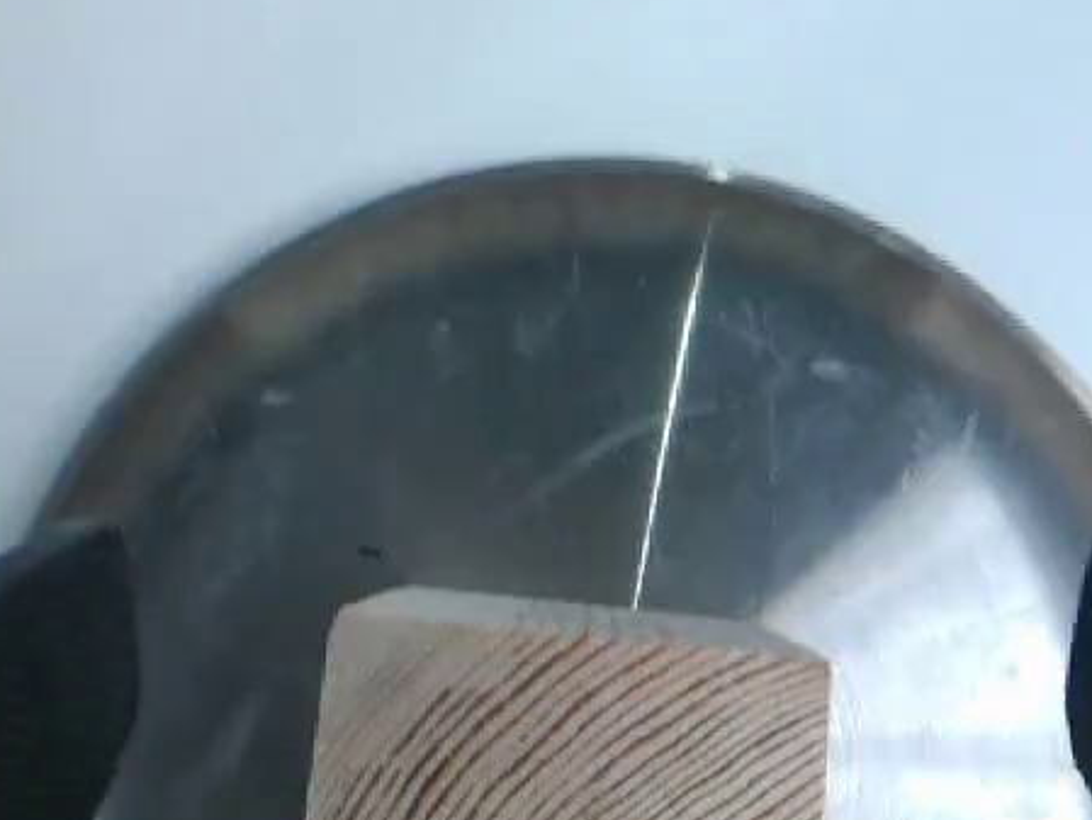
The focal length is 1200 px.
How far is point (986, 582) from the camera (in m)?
0.271
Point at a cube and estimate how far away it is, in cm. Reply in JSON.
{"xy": [570, 804], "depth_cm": 18.7}
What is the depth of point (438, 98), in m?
0.284
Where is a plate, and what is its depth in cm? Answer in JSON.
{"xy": [546, 344], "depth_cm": 27.5}
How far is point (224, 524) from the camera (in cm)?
26.8
